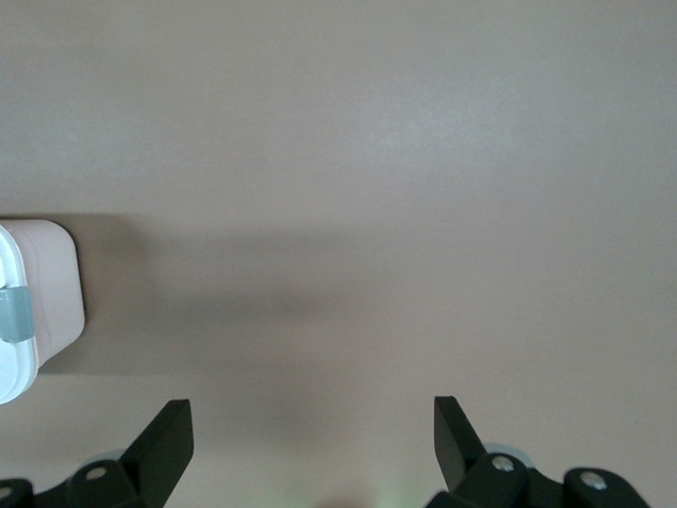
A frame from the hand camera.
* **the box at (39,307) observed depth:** 520 mm
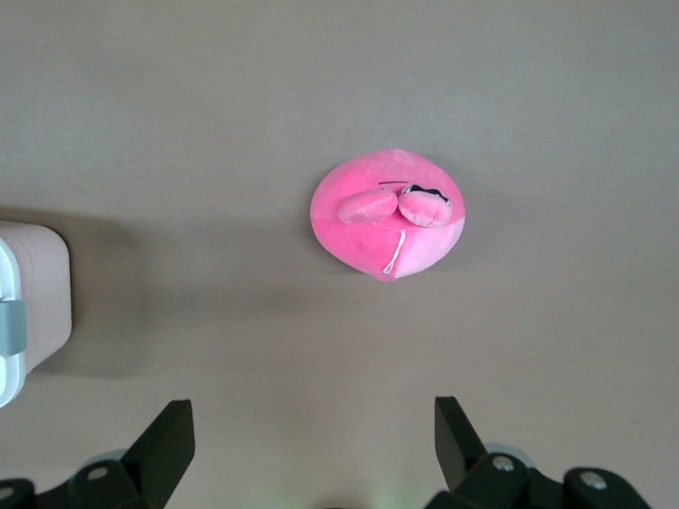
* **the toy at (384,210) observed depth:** 405 mm
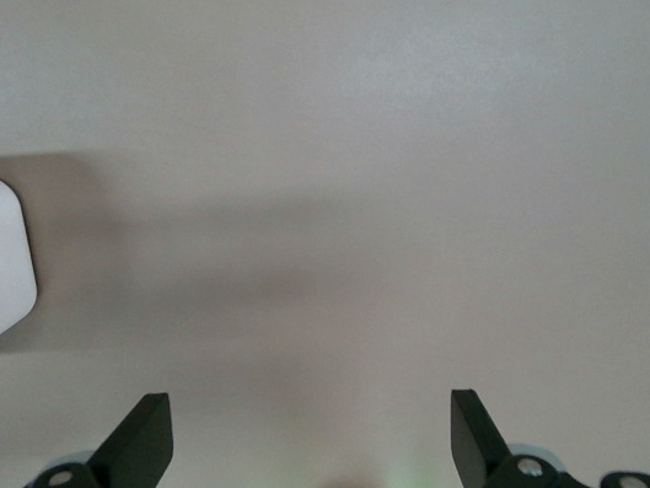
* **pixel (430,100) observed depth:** 559 mm
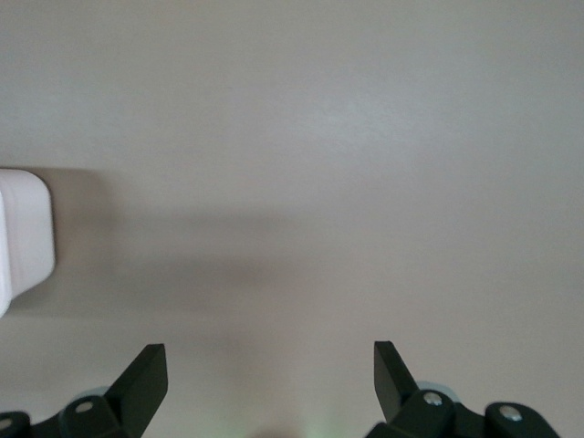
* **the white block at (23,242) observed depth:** 517 mm
